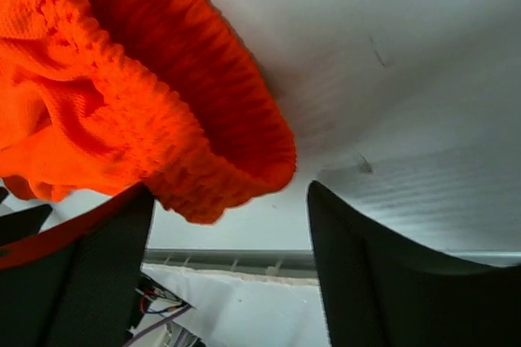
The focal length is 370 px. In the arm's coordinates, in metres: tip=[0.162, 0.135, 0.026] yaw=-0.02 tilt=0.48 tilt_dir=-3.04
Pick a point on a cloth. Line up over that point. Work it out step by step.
Cloth: at (99, 76)
Spot straight below the gripper: (230, 186)
Error right in the picture ≈ -0.041 m
Error up in the picture ≈ 0.049 m
Picture right, in the arm's axes = (cos(yaw), sin(yaw)) = (cos(-0.02), sin(-0.02)) = (1.000, -0.020)
Picture up, in the arm's axes = (-sin(yaw), cos(yaw)) = (0.020, 1.000)
Move = error right × picture right + error up × picture up = -0.041 × (1.000, -0.020) + 0.049 × (0.020, 1.000) = (-0.040, 0.050) m
Target = tip + move = (0.162, 0.135) + (-0.040, 0.050) = (0.122, 0.185) m
Length of the move = √((-0.040)² + 0.050²) = 0.064 m
Lined up to begin with (within 0.02 m)? 0.064 ≥ 0.02, so no
